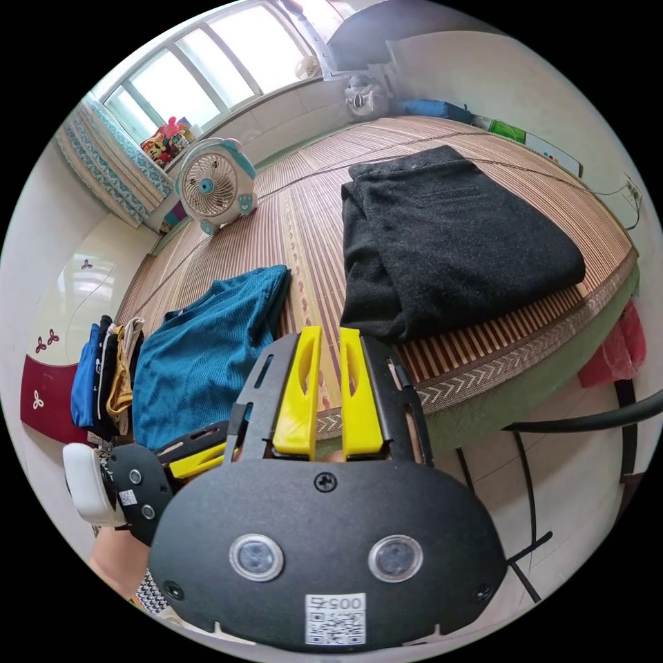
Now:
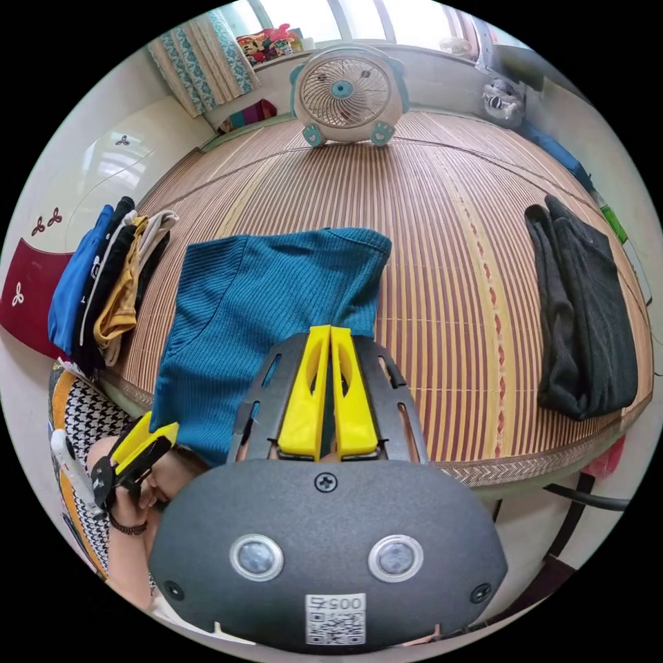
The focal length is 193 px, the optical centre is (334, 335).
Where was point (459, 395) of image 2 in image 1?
hidden
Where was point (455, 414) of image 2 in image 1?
hidden
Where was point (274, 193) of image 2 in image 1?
[190, 285]
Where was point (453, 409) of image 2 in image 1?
hidden
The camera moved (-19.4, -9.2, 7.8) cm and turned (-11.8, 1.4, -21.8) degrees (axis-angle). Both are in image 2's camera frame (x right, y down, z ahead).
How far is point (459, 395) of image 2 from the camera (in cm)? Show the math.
In image 1: hidden, so can't triangulate
Depth by eye ≈ 15.4 cm
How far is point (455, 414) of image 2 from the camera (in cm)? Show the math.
In image 1: hidden, so can't triangulate
Depth by eye ≈ 14.9 cm
